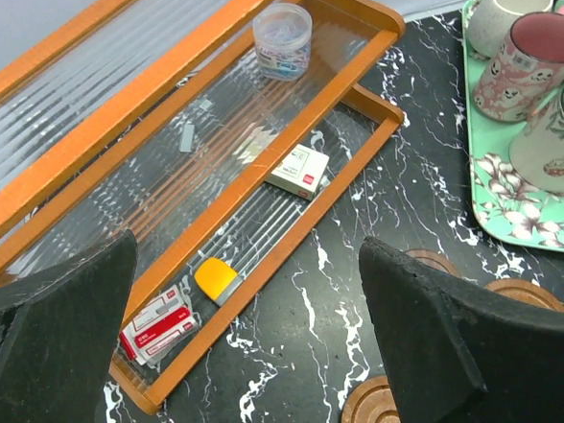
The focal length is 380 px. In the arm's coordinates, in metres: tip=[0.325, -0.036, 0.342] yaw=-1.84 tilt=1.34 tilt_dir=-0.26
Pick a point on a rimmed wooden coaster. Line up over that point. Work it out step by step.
Rimmed wooden coaster: at (370, 404)
Where the gripper would land: (266, 337)
Error right in the picture ~ 0.110 m
Error up in the picture ~ -0.069 m
Picture right, in the arm's axes = (cos(yaw), sin(yaw)) = (cos(-1.84), sin(-1.84)) = (-0.266, -0.964)
Picture up, in the arm's axes = (-sin(yaw), cos(yaw)) = (0.964, -0.266)
Move = error right * picture right + error up * picture up = 0.110 * (-0.266, -0.964) + (-0.069) * (0.964, -0.266) = (-0.096, -0.088) m
New position = tip + move = (0.325, -0.036) + (-0.096, -0.088) = (0.229, -0.124) m
Length of the move = sqrt((-0.096)**2 + (-0.088)**2) = 0.130 m
Lined up to begin with (within 0.02 m)? 0.130 >= 0.02, so no
